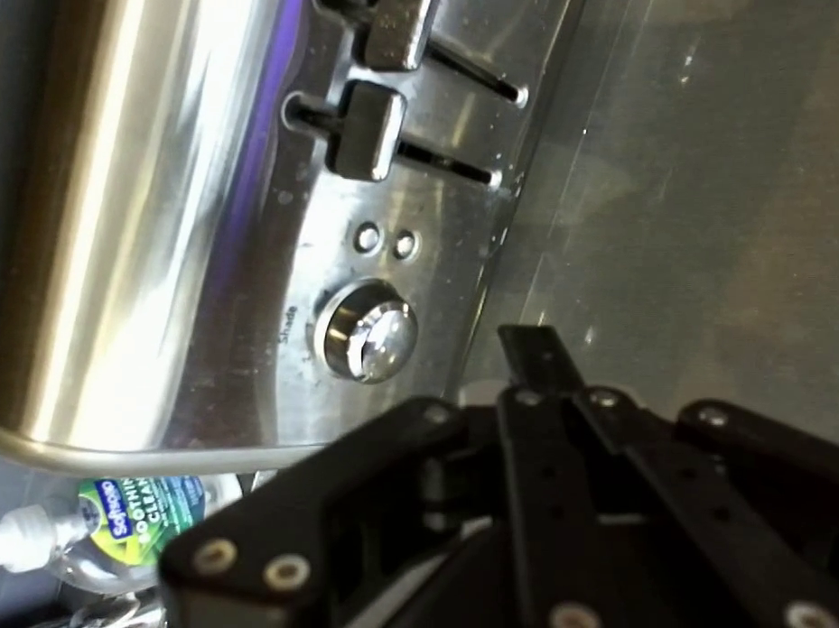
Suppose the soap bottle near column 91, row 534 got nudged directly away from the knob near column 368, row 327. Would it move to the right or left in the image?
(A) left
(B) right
A
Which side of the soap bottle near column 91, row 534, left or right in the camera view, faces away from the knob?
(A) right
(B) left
B
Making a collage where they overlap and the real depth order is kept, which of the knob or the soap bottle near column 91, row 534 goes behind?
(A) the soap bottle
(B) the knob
A
